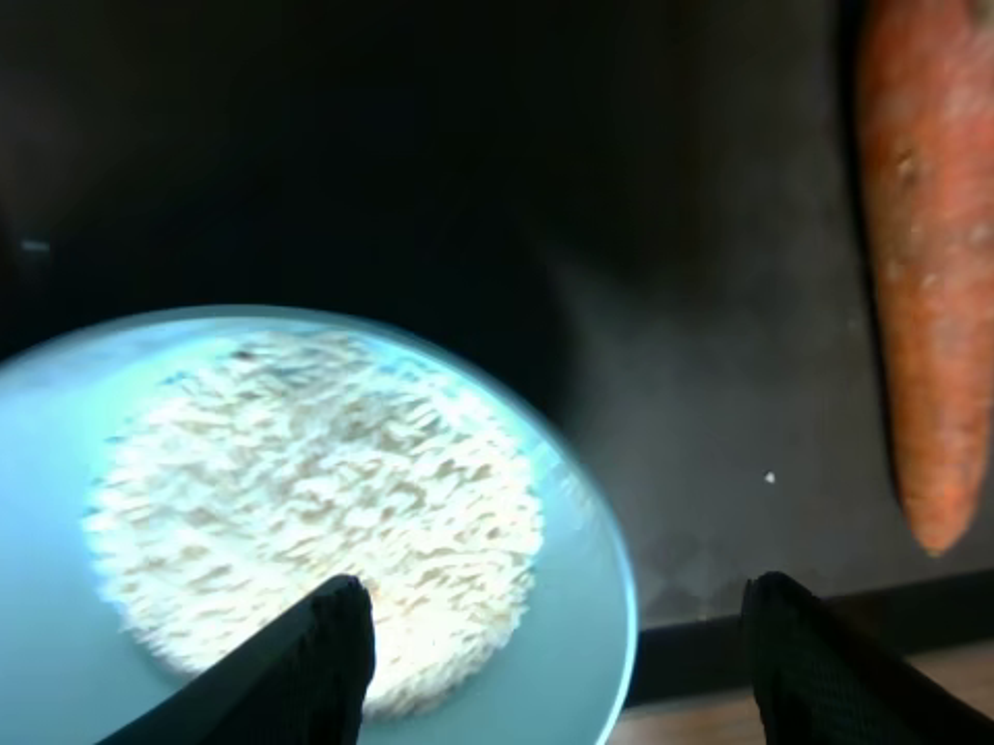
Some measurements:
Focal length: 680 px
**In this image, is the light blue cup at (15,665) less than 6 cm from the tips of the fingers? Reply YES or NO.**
NO

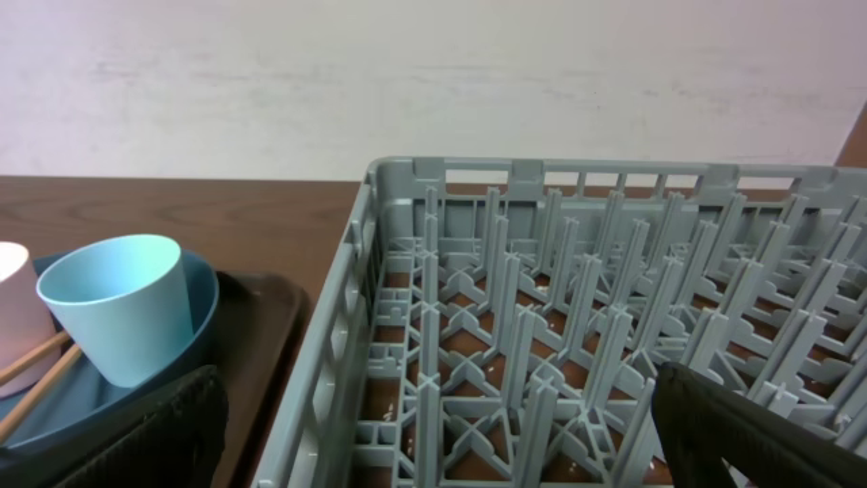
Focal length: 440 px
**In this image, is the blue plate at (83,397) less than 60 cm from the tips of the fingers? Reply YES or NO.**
YES

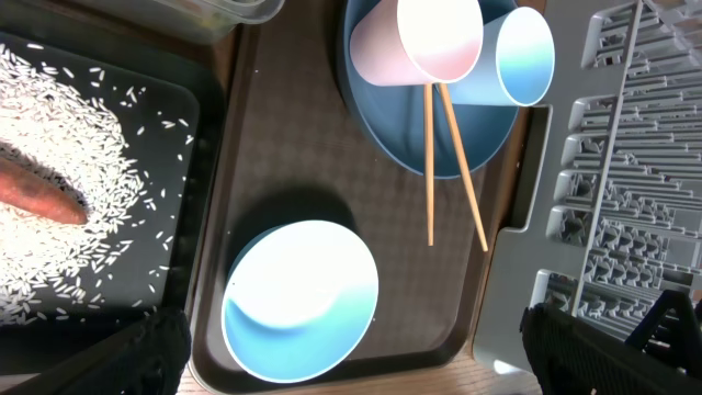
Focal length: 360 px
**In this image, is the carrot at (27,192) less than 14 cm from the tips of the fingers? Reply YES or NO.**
NO

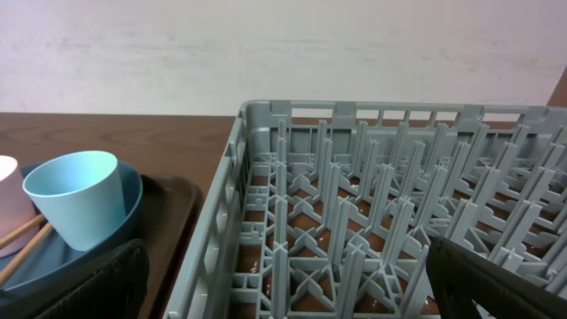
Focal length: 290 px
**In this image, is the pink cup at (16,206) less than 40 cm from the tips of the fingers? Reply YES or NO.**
YES

